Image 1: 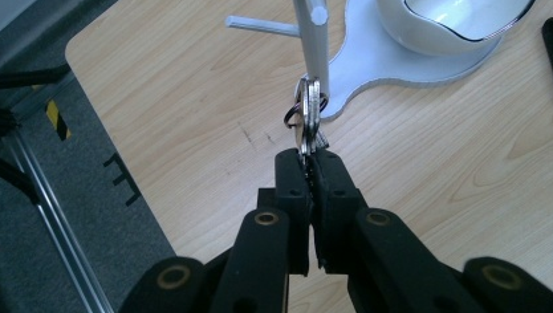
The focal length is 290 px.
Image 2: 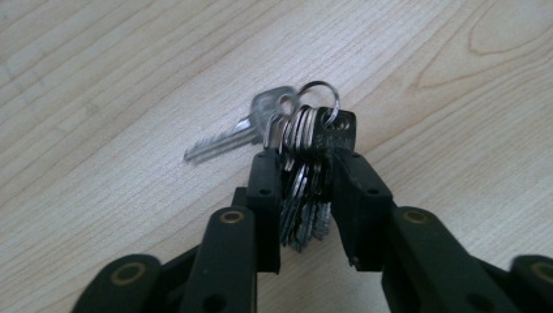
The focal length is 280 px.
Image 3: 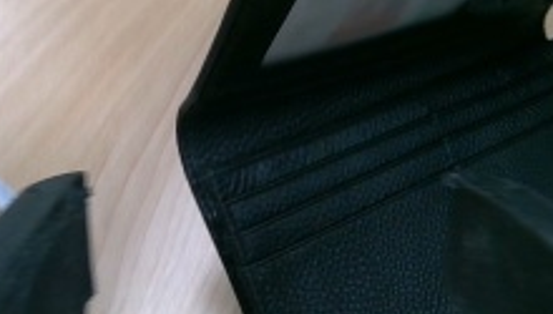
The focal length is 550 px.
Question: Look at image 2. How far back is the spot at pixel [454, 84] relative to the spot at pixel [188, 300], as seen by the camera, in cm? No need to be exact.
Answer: 7

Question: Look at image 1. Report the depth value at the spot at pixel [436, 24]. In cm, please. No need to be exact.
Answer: 23

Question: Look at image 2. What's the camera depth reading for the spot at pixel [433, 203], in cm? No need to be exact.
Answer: 12

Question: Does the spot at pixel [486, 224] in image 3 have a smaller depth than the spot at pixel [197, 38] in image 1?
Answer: yes

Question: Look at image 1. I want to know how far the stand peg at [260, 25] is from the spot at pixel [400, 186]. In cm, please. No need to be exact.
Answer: 22

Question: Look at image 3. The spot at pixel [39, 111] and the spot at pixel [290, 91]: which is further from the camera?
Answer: spot at pixel [39, 111]

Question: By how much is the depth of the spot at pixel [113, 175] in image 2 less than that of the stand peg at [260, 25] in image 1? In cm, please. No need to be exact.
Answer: 7

